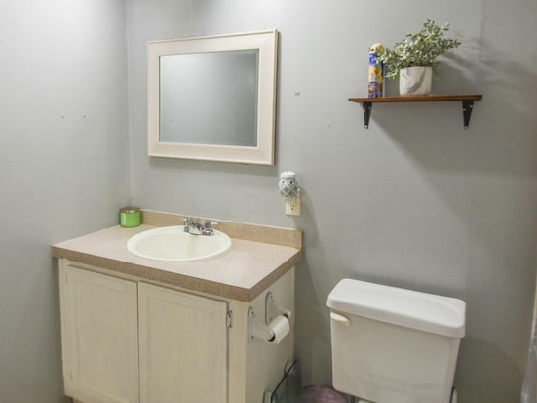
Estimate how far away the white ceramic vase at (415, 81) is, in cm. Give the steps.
Endpoints: (398, 81), (432, 81)
Real span ~ 12.6 cm
Span in the image = 432 - 398 = 34 px
Focal length ~ 380 px
Depth = focal length * real span / span in the image = 380 * 12.6 / 34 = 140.8 cm
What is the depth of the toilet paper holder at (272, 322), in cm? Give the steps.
Endpoints: (269, 292), (269, 344)
Real span ~ 20.0 cm
Span in the image = 344 - 292 = 52 px
Depth = focal length * real span / span in the image = 380 * 20.0 / 52 = 146.2 cm
